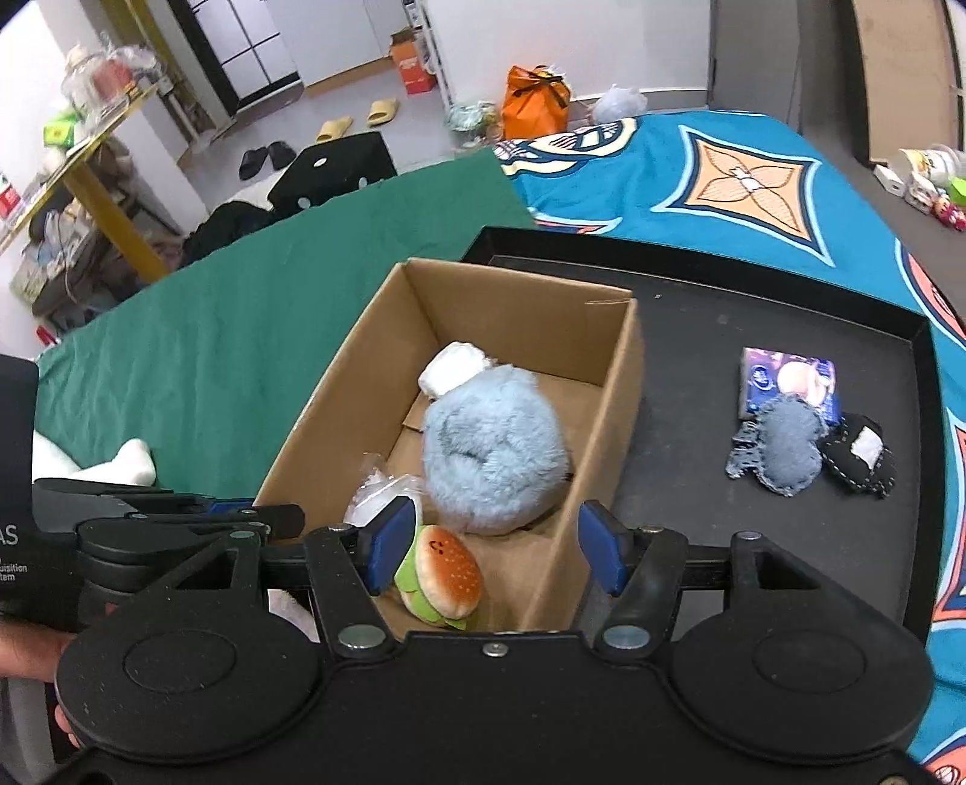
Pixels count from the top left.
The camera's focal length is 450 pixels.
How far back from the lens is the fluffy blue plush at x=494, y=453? 22.4 cm
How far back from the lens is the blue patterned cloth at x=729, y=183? 39.2 cm
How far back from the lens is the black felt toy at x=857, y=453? 22.4 cm
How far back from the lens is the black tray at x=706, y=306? 32.5 cm
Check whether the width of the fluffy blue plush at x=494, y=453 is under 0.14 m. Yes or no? Yes
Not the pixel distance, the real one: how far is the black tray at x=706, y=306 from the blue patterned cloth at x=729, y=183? 18.6 cm
